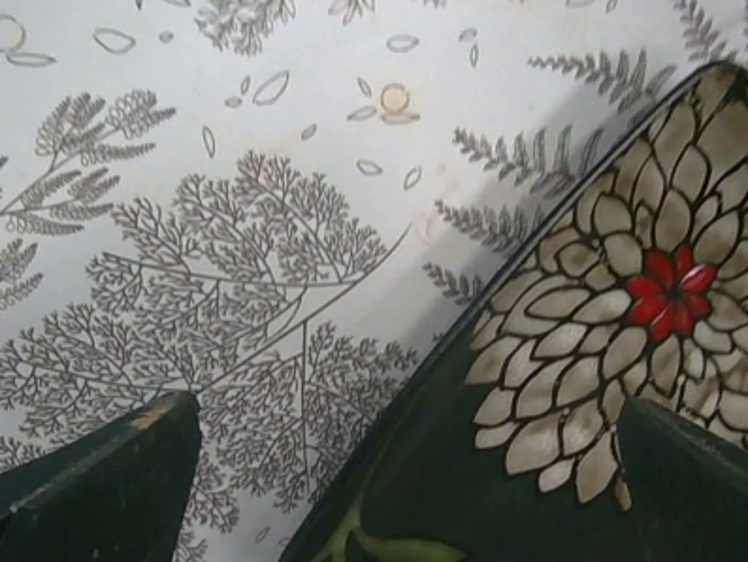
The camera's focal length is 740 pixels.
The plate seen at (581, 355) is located 8.3 centimeters from the end effector's fingertips.
